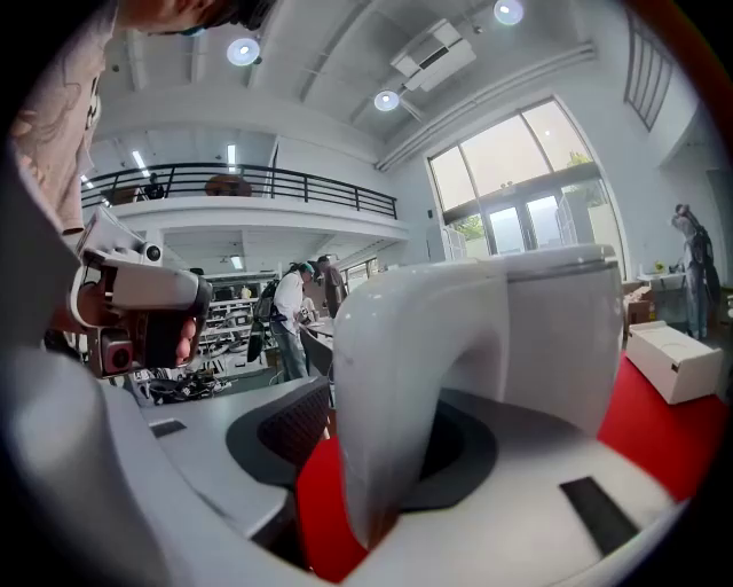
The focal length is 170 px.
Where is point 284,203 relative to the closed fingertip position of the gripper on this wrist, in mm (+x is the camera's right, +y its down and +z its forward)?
(-1279, -1427, 2276)

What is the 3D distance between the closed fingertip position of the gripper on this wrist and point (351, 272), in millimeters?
5875

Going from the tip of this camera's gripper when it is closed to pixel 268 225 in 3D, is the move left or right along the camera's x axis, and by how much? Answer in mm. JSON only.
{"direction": "left", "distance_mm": 1479}

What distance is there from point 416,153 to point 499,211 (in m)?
2.296

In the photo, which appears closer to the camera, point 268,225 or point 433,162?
point 268,225

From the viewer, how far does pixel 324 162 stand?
3.110 m

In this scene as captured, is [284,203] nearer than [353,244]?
Yes

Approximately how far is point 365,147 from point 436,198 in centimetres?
223.2

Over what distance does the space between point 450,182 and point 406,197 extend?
41.77 inches

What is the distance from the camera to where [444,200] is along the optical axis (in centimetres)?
332.6

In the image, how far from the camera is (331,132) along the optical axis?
3.063 meters

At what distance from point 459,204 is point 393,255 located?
191.0cm

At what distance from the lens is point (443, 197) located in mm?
3332

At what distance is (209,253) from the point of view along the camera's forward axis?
2.830 meters

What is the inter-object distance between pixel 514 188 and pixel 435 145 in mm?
1896

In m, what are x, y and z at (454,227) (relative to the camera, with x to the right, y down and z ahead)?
(1.875, -1.368, 3.350)

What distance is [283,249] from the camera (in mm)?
3689

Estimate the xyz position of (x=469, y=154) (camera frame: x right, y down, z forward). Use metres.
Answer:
(2.158, -2.894, 2.749)

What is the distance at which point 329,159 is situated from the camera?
10.383 ft

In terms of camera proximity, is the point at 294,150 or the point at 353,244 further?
the point at 353,244

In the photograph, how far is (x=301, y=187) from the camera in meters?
2.839

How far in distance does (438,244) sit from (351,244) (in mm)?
2513

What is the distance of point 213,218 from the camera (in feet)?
6.035

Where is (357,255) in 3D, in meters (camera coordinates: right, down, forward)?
(-0.270, -1.102, 5.175)
